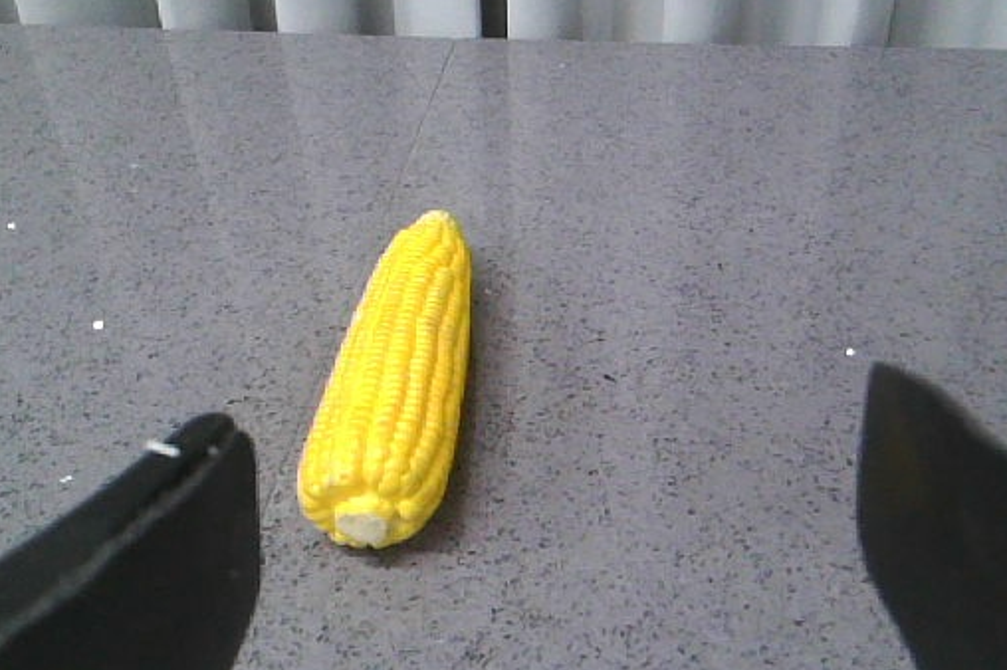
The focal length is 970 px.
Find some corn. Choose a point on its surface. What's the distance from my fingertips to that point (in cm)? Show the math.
Where the fingertips would meet: at (569, 476), depth ~ 11.7 cm
Corn: at (395, 377), depth ~ 34.8 cm
Ahead = object depth - fingertip depth = 34.8 - 11.7 = 23.1 cm
Right of the fingertips ~ -5.6 cm
Down from the fingertips ~ 2.8 cm
Distance = sqrt(ahead**2 + right**2 + down**2) = sqrt(23.1**2 + (-5.6)**2 + 2.8**2) = 23.9 cm
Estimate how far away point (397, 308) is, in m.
0.382
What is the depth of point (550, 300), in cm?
46.1
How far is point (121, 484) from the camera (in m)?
0.095
